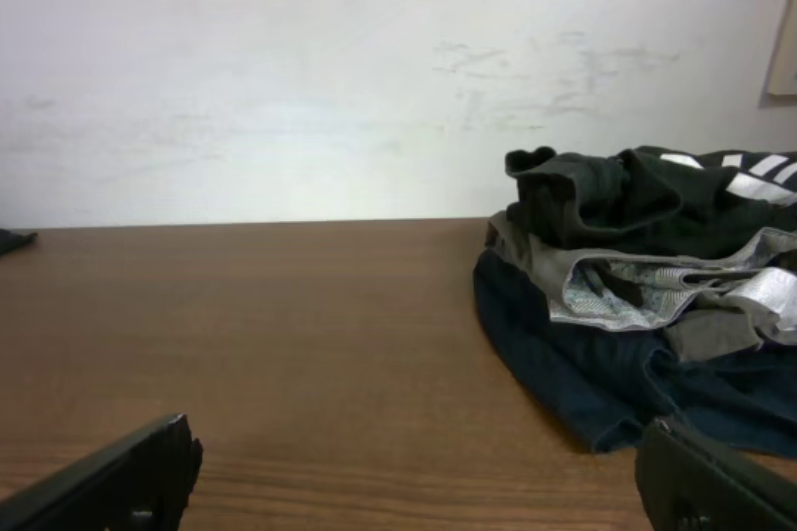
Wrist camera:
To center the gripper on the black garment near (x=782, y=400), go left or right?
right
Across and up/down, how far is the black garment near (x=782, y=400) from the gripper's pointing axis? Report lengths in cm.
22.2 right; 12.4 down
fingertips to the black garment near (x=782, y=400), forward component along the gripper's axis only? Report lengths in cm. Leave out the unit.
15.8
